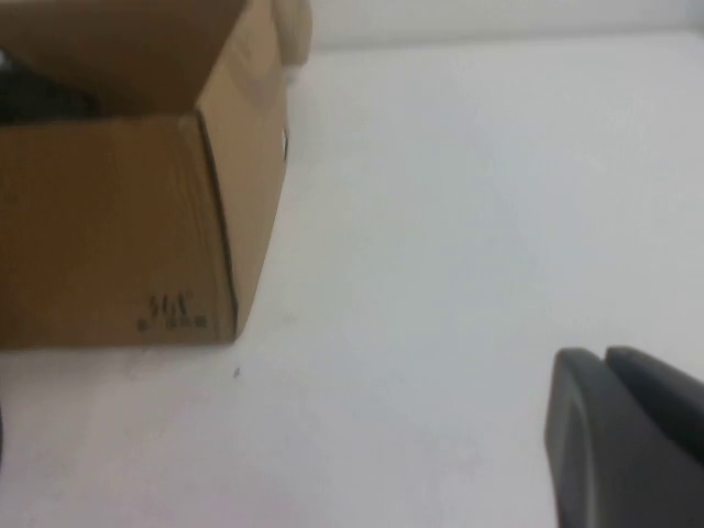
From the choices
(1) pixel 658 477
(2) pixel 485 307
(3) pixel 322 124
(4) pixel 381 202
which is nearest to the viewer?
(1) pixel 658 477

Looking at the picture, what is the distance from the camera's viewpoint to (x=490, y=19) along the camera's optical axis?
702 millimetres

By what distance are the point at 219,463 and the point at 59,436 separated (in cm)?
8.1

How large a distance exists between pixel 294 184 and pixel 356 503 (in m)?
0.277

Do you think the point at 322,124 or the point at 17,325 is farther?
the point at 322,124

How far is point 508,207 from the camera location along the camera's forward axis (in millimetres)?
445

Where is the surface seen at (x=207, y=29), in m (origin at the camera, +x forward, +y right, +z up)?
(0.466, -0.095, 0.170)

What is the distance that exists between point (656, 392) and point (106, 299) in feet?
0.963

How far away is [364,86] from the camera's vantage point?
2.102 ft

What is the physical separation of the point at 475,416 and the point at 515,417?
18 millimetres

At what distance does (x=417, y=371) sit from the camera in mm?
329

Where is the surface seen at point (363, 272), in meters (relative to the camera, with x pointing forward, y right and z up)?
(0.399, 0.013, 0.000)

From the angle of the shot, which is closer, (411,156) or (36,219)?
(36,219)

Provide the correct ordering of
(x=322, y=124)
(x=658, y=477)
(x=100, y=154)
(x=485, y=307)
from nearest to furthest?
(x=658, y=477) → (x=100, y=154) → (x=485, y=307) → (x=322, y=124)

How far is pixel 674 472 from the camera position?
3.07 inches

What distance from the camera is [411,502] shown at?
0.889 feet

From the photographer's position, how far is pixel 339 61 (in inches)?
27.86

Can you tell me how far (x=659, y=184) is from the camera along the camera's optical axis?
17.82 inches

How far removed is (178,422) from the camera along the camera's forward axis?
0.314 meters

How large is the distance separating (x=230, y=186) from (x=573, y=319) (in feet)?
0.627

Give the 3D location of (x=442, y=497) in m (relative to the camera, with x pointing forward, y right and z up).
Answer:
(0.271, 0.041, -0.092)

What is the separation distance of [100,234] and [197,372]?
0.275 ft

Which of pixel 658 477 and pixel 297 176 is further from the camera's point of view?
pixel 297 176
